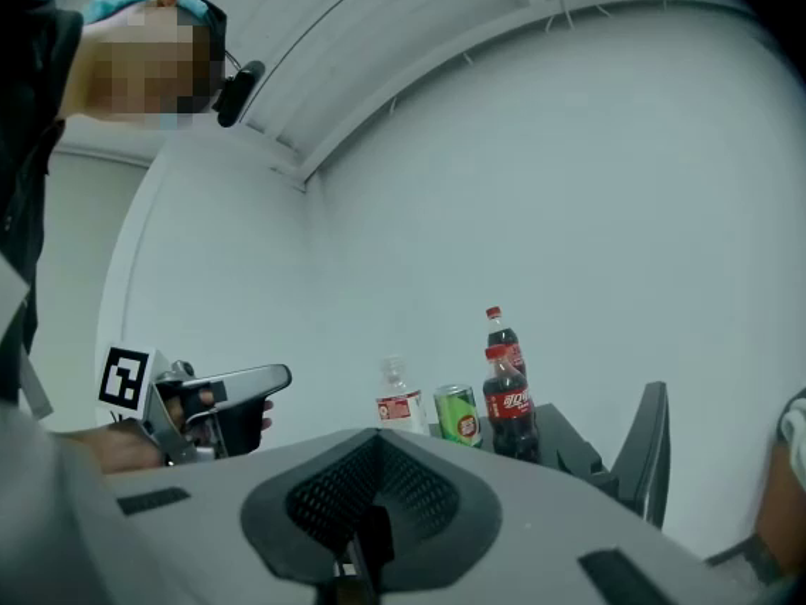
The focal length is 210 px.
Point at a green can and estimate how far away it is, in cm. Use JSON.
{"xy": [456, 414], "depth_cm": 30.8}
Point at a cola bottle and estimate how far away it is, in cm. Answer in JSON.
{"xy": [507, 397], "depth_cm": 24.2}
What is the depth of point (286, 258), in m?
1.141
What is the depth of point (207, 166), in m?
0.853
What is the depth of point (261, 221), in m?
1.067
